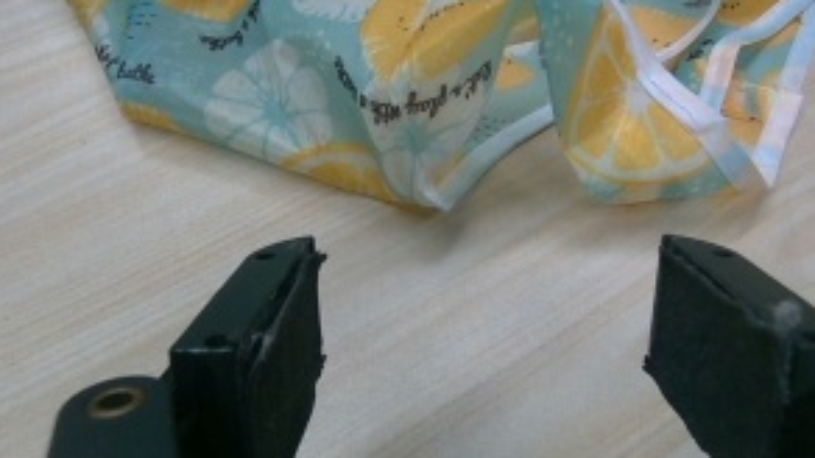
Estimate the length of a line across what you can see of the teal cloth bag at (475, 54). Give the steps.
Real span ≈ 23.2 cm
Opposite edges: (96, 54), (810, 54)
Span in the image = 810 - 96 = 714 px
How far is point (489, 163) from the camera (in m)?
0.176
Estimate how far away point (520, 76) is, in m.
0.194
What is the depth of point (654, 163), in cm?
16.0
